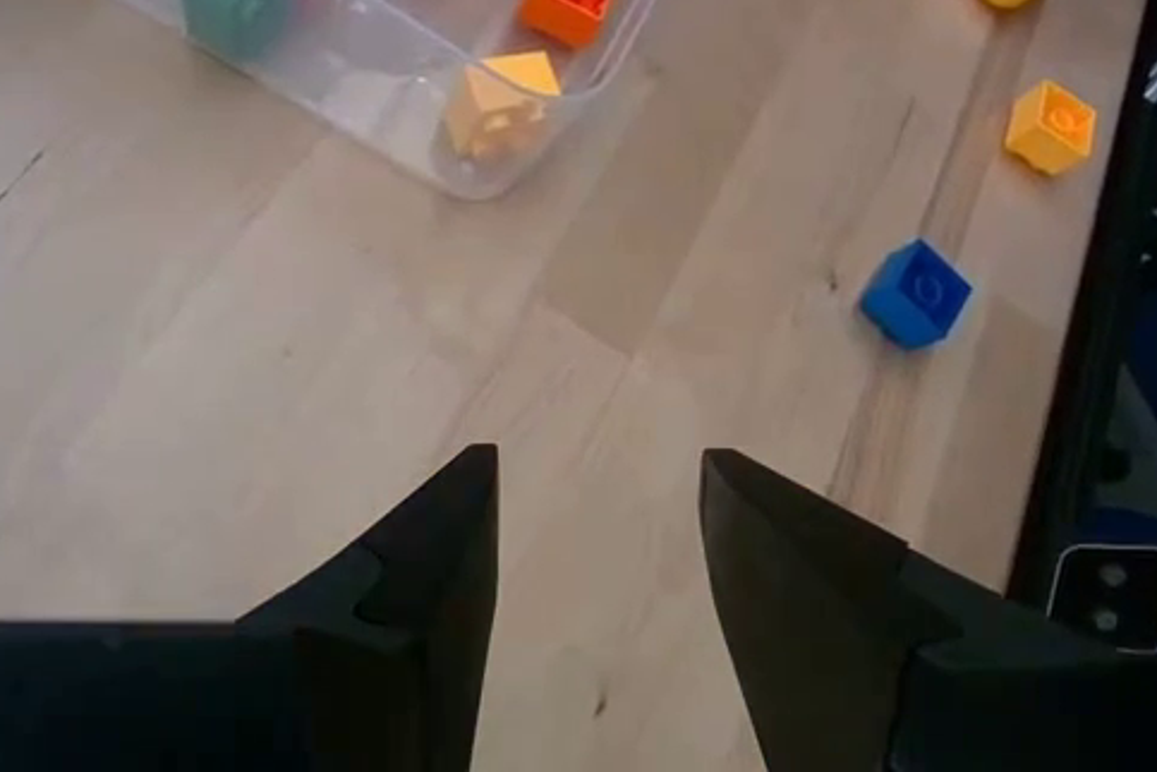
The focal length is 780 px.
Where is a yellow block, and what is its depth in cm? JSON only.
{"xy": [1048, 137], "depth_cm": 37.9}
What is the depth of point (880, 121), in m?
0.375
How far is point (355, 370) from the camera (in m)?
0.265
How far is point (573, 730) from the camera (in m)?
0.252
